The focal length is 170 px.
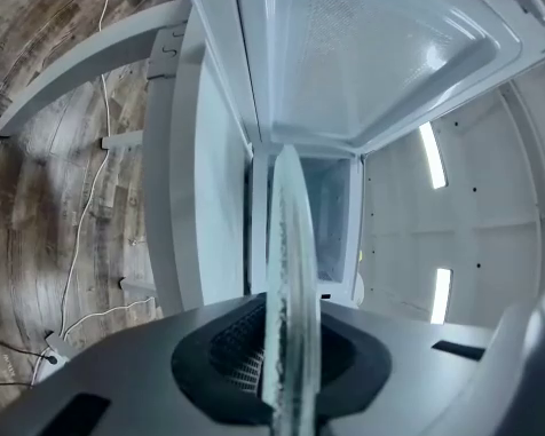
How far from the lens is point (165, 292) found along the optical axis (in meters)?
0.15

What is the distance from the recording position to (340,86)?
141mm

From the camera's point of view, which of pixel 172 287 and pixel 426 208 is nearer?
pixel 172 287

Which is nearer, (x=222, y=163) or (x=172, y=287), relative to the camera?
(x=172, y=287)

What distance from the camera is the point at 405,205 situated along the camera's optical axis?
3052 millimetres

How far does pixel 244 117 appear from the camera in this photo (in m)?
0.20

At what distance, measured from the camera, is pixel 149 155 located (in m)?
0.14

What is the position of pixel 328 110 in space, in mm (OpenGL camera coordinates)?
(71, 137, -192)

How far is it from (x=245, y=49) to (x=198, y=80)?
0.140 ft

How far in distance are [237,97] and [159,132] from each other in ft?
0.29

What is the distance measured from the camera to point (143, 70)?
0.69m

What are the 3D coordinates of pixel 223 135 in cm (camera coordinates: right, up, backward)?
(-5.6, 9.4, -18.0)

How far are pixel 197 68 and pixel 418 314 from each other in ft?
12.87

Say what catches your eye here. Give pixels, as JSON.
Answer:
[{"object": "plate", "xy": [286, 279]}]

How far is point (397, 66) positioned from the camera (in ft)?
0.32

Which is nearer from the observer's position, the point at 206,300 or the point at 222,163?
the point at 206,300

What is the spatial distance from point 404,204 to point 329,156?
3.81m

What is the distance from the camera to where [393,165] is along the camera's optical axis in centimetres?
340.6
